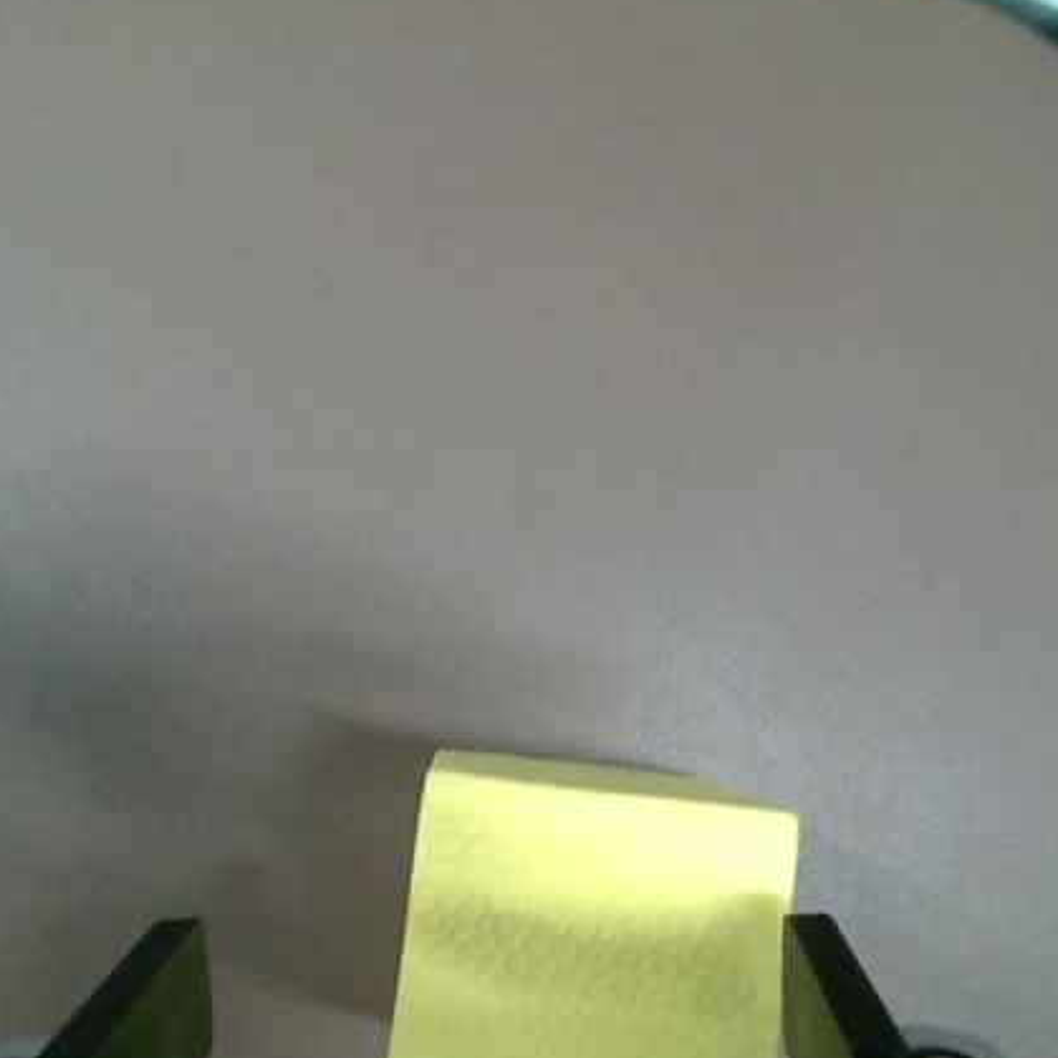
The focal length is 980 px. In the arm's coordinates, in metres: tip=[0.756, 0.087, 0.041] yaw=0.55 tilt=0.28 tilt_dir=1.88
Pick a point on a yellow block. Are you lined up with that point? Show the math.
Yellow block: pixel (592, 963)
Where the gripper would land: (497, 930)
Offset right in the picture ≈ 0.013 m
Offset up in the picture ≈ -0.001 m
Picture right, in the arm's axes = (cos(yaw), sin(yaw)) = (cos(0.55), sin(0.55)) = (0.853, 0.523)
Picture up, in the arm's axes = (-sin(yaw), cos(yaw)) = (-0.523, 0.853)
Move = offset right × picture right + offset up × picture up = 0.013 × (0.853, 0.523) + (-0.001) × (-0.523, 0.853) = (0.012, 0.006) m
Goal = tip + move = (0.756, 0.087) + (0.012, 0.006) = (0.768, 0.093) m
Distance to move = √(0.012² + 0.006²) = 0.013 m
Lined up (within 0.02 m)? 0.013 < 0.02, so yes
